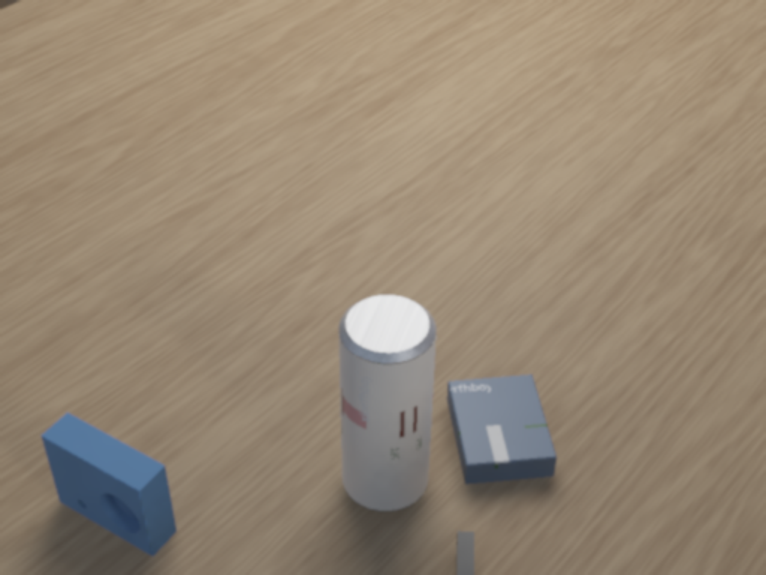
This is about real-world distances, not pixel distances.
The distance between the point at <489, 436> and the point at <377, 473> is 0.086 m.
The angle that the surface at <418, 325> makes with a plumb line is 90 deg.
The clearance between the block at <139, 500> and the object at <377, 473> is 0.103 m.
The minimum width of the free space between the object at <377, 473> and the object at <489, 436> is 0.022 m.
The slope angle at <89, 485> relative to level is 90 deg.
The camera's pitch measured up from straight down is 48 deg.
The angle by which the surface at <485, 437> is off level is 0 deg.
